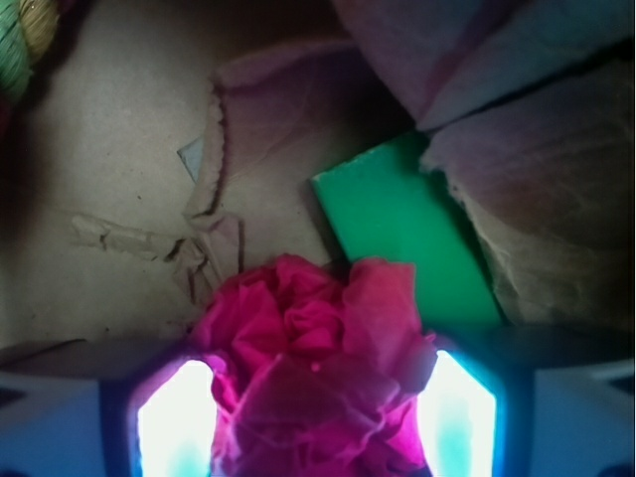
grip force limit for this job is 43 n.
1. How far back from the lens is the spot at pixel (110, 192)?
From the viewpoint of this photo, the spot at pixel (110, 192) is 7.1 cm away.
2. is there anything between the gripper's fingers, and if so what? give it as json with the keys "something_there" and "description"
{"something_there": true, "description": "a crumpled bright pink bundle that looks like paper or thin fabric"}
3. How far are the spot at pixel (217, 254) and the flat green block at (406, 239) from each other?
The estimated distance from the flat green block at (406, 239) to the spot at pixel (217, 254) is 4.3 cm.
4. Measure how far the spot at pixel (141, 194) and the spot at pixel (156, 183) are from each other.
The spot at pixel (141, 194) and the spot at pixel (156, 183) are 0.4 cm apart.
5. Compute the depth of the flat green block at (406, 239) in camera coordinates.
The depth of the flat green block at (406, 239) is 7.3 cm.
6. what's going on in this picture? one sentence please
a close-up from a gripper camera shows a crumpled bright pink bundle between two brightly lit fingers, with a flat green object, torn brownish paper and a bit of twisted cord around it.
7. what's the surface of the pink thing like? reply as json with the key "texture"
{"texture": "crumpled and wrinkled"}
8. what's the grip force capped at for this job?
43 n
